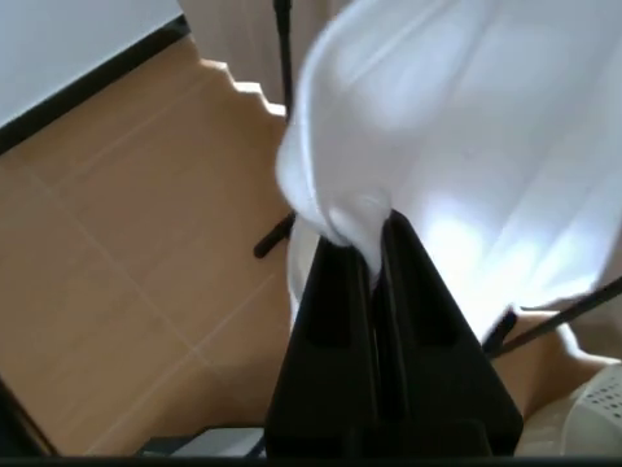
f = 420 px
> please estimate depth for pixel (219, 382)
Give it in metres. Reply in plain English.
Looks like 1.31 m.
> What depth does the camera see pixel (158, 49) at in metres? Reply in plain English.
Roughly 1.94 m from the viewpoint.
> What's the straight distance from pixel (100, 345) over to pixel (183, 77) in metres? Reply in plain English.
About 1.17 m, straight-line.
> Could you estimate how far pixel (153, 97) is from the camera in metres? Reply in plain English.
It's 1.84 m away.
